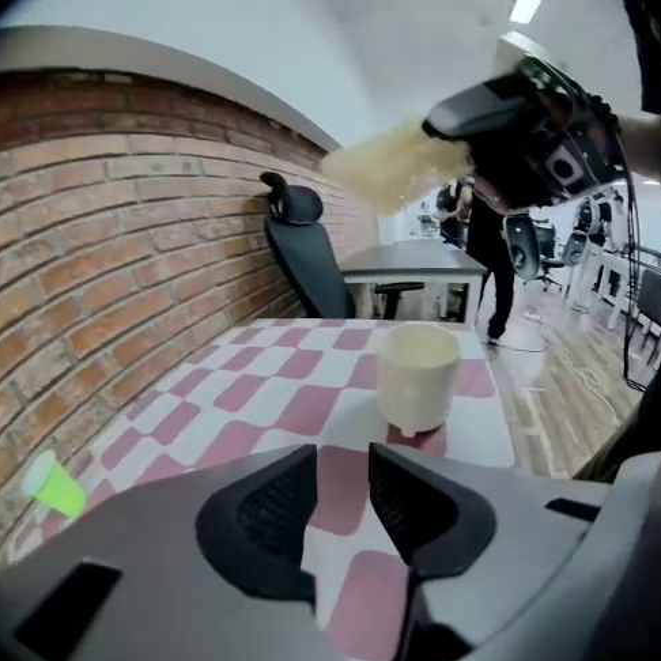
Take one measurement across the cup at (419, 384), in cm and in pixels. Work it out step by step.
Physical size ≈ 11.6 cm
Edge pixels: (417, 322), (421, 431)
Size in the image = √((421 − 417)² + (431 − 322)²) = 109 px
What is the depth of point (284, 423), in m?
0.248
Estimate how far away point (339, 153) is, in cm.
10.6
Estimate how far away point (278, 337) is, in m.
0.462
